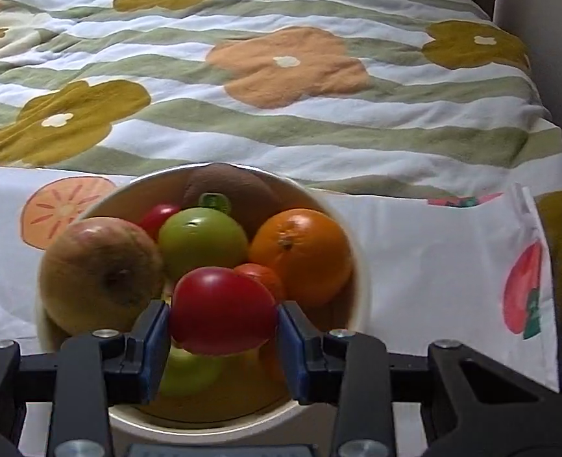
Query: Taking depth into account, what's the distance between pixel (x=108, y=23) and pixel (x=147, y=352)?
Result: Approximately 106.4 cm.
Query: what is distance between pixel (x=85, y=430) and pixel (x=509, y=262)
Result: Approximately 31.6 cm.
Query: So how far away from us is pixel (x=409, y=30) in this picture?
Result: Approximately 92.9 cm.
Query: Depth estimate for pixel (x=285, y=58), please.
Result: Approximately 84.0 cm.
